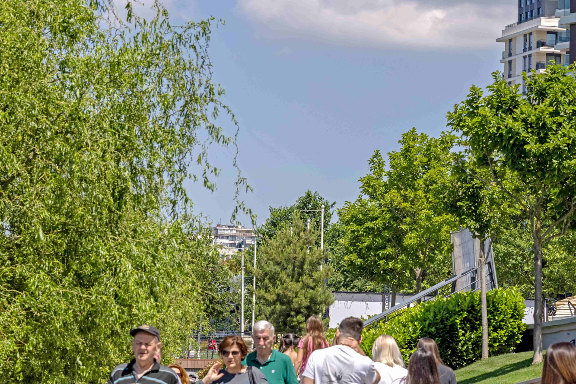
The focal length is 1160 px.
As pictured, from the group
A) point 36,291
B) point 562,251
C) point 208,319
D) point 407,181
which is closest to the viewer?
point 36,291

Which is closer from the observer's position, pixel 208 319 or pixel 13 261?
pixel 13 261

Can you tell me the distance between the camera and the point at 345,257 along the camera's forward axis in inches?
2512

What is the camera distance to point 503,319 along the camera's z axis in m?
29.7

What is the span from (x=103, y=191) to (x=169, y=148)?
1882 millimetres

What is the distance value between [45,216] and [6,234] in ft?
2.65

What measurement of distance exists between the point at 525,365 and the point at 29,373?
13505 mm

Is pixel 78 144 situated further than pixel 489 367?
No

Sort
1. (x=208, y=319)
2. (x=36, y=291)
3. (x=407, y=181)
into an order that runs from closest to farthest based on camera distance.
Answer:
(x=36, y=291) < (x=208, y=319) < (x=407, y=181)

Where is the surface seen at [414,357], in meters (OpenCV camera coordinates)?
(0.97, 1.27, 8.83)

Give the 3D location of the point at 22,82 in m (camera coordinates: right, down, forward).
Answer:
(-3.25, -1.34, 14.58)

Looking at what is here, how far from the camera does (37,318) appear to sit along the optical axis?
1449 cm

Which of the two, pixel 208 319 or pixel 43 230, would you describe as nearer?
pixel 43 230

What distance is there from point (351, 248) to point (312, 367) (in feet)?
169

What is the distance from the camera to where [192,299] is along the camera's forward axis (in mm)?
29187

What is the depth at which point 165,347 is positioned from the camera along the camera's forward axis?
1102 inches

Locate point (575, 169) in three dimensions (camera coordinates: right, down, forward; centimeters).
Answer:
(665, -52, 2652)

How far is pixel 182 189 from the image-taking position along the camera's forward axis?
16908 millimetres

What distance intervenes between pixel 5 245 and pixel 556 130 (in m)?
15.7

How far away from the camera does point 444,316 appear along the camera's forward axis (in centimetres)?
2949

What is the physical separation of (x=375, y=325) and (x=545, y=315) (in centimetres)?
2714

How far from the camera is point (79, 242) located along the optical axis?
1512 centimetres

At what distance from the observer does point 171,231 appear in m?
16.6
